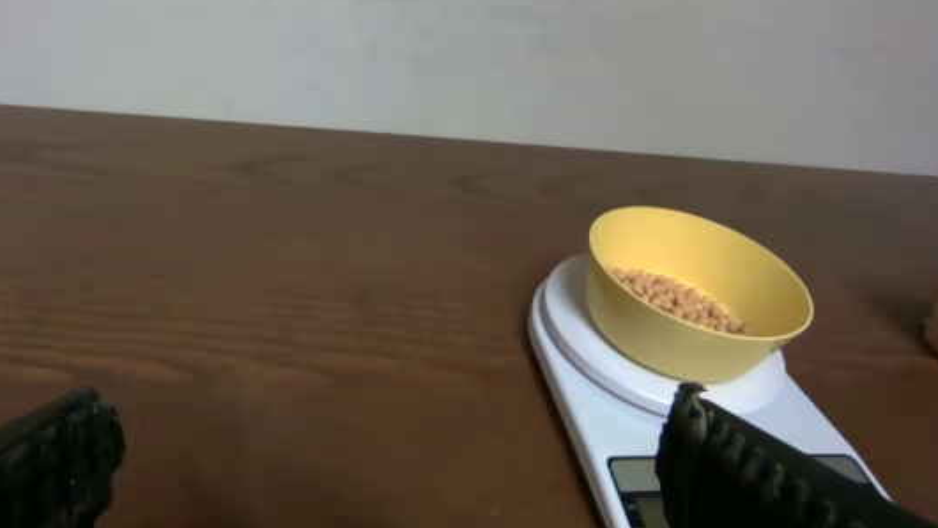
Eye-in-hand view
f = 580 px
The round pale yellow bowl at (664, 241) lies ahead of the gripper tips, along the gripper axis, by 25.7cm.
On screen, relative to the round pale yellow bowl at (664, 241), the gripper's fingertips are lower.
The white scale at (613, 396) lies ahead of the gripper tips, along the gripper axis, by 16.1cm.
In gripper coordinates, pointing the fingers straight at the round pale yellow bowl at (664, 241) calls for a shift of 17.3cm right and 10.0cm down.
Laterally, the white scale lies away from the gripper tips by 11.5cm right.
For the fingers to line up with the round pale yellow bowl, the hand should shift 17.3cm right.
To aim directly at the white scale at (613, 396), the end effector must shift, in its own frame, down.
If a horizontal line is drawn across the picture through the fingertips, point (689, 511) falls below it.
